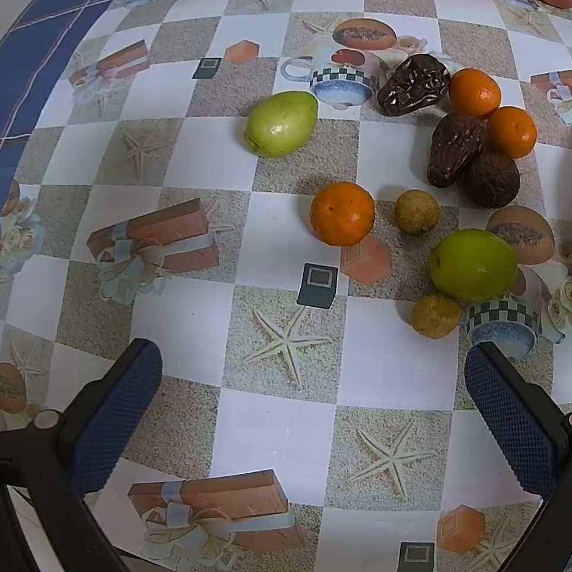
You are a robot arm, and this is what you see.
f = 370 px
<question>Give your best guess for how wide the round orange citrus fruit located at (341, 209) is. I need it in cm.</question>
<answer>3.4</answer>
